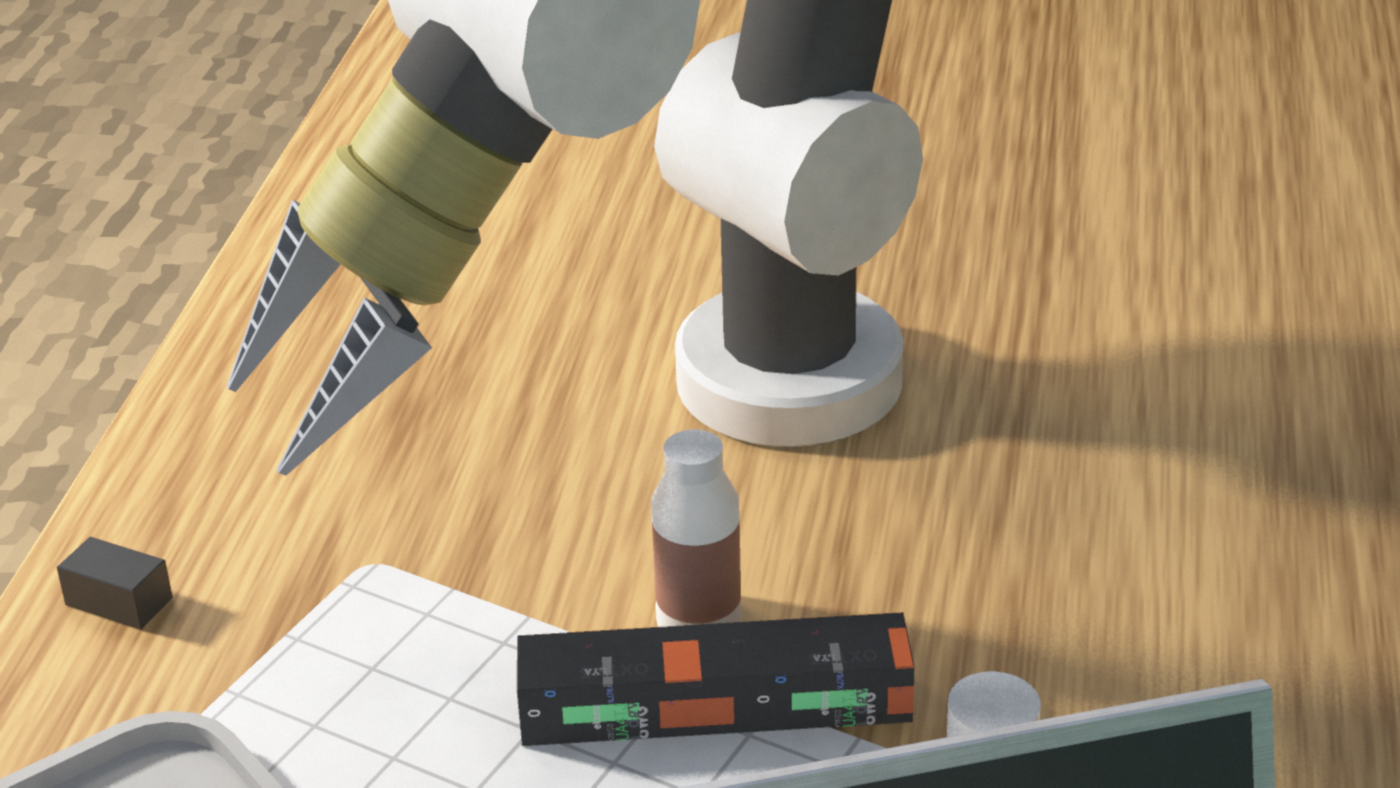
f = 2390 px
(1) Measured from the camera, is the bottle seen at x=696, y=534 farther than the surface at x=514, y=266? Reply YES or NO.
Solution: NO
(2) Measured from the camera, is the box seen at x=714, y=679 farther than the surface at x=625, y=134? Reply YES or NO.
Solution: NO
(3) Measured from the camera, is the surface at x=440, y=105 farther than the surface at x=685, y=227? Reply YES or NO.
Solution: NO
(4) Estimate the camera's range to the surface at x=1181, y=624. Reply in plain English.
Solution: Close to 1.3 m.
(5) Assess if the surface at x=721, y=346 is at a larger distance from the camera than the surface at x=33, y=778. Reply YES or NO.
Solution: YES
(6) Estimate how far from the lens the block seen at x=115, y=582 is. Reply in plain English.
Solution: Roughly 1.3 m from the viewpoint.
